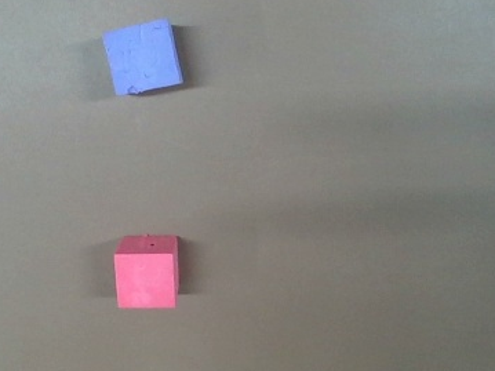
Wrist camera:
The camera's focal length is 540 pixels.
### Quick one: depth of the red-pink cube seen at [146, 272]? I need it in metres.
0.542 m

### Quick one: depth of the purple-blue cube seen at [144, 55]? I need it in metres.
0.490 m

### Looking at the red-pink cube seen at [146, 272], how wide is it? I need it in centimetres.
6.6 cm

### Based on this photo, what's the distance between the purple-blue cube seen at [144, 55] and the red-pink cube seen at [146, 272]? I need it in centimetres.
21.1 cm

